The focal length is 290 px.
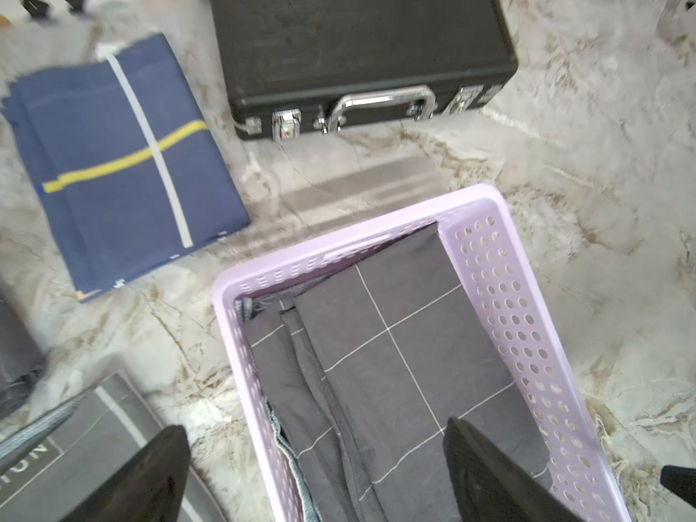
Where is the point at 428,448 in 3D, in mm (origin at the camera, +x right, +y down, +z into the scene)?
(67, 152, 258)

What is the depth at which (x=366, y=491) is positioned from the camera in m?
0.24

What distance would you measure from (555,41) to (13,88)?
0.62 m

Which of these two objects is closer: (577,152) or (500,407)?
(500,407)

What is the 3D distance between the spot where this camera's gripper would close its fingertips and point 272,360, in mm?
155

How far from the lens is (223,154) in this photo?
0.986 feet

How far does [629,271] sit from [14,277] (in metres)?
0.66

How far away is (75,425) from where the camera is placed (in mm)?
221

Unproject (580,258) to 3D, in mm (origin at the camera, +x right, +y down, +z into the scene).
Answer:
(270, -2, 376)

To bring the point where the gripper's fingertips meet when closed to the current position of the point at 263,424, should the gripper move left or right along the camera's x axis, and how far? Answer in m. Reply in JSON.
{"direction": "left", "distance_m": 0.055}

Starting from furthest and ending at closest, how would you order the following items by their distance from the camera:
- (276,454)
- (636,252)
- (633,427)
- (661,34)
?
(661,34), (636,252), (633,427), (276,454)

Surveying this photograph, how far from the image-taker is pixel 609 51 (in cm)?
43.3

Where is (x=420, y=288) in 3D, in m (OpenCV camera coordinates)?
(0.065, 0.024, 0.277)

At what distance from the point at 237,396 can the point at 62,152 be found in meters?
0.27

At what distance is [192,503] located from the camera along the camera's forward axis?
0.23 metres

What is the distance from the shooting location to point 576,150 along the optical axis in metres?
0.40

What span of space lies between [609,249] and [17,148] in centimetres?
65.5

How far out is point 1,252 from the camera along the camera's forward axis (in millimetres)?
241

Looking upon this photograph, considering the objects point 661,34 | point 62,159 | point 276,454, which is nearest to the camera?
point 276,454

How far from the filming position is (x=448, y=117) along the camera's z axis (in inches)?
14.38

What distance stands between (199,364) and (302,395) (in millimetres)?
109

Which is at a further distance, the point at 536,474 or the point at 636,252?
the point at 636,252

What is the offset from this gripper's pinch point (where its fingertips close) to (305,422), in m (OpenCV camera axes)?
(-0.026, 0.073, 0.143)

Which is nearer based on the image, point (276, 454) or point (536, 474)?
point (276, 454)

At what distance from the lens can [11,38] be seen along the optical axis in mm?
271

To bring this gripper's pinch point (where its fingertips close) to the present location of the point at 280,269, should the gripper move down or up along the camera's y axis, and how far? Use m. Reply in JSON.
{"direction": "up", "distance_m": 0.046}

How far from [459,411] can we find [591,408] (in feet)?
0.62
